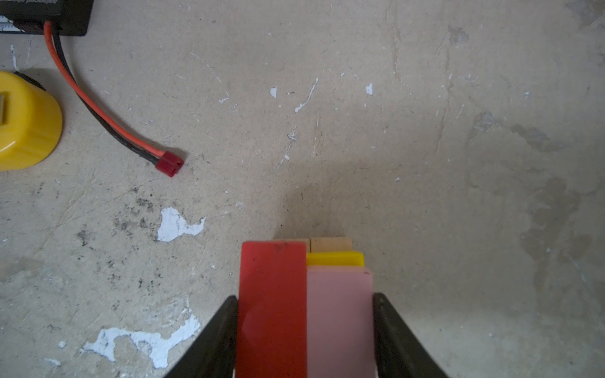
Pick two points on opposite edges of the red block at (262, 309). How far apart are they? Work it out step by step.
Actual size ≈ 2.8 cm
Endpoints: (238, 309), (306, 309)
Size in pixels = 306 − 238 = 68 px
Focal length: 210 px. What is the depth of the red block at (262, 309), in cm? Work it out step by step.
Distance = focal length × actual size ÷ size in pixels = 210 × 2.8 ÷ 68 = 8.6 cm
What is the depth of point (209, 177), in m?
0.15
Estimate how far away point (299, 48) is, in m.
0.17
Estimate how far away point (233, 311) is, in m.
0.09
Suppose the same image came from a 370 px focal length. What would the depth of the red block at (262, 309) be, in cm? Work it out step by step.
Distance = focal length × actual size ÷ size in pixels = 370 × 2.8 ÷ 68 = 15.2 cm
